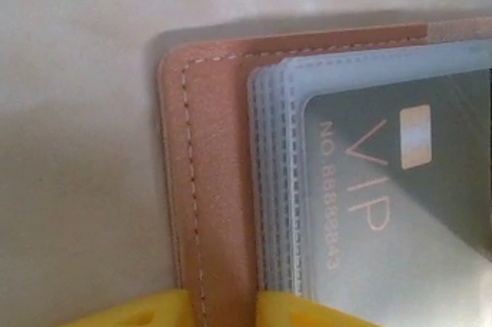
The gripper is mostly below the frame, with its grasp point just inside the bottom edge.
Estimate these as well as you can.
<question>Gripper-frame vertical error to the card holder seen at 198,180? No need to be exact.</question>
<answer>1in up</answer>
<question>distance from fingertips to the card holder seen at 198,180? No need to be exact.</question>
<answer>Around 1in</answer>
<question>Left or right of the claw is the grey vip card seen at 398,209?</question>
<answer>Right</answer>
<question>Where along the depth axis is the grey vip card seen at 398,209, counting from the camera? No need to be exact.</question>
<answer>Around 4in</answer>
